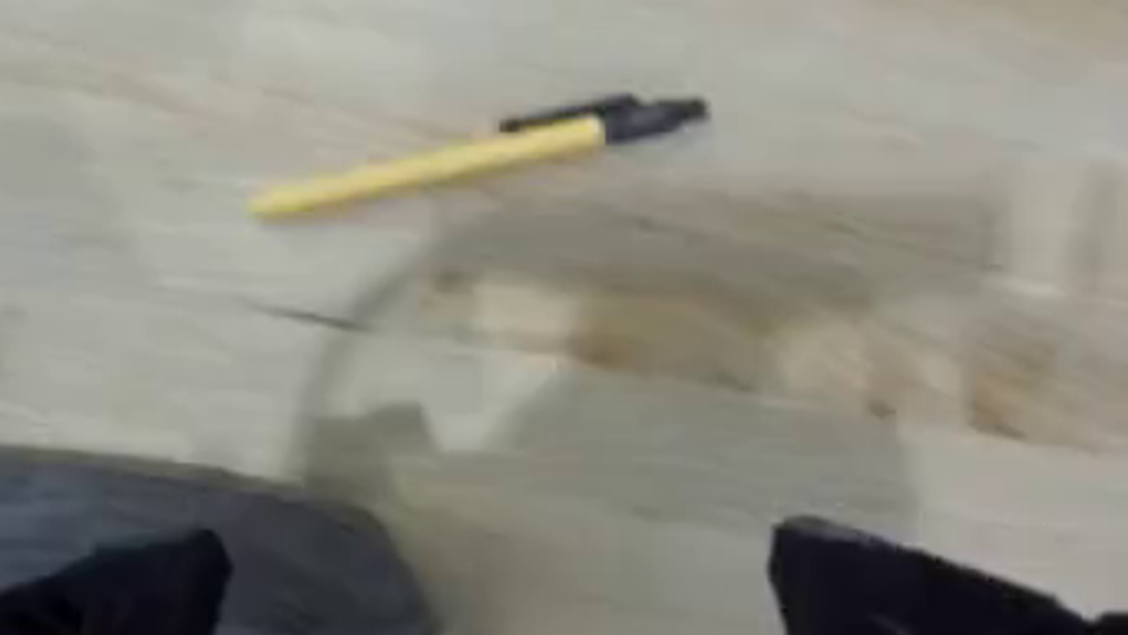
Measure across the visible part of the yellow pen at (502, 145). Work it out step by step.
Physical span ≈ 14.4 cm
Endpoints: (251, 199), (704, 102)
Span in pixels = √((704 − 251)² + (199 − 102)²) = 463 px
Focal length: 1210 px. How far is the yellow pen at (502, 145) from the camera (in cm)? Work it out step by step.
Distance from the camera = focal length × physical span ÷ span in pixels = 1210 × 14.4 ÷ 463 = 37.6 cm
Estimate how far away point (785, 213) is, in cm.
38.5
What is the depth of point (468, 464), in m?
0.392
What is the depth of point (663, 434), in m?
0.391
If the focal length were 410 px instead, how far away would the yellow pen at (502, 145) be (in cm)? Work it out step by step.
Distance from the camera = focal length × physical span ÷ span in pixels = 410 × 14.4 ÷ 463 = 12.8 cm
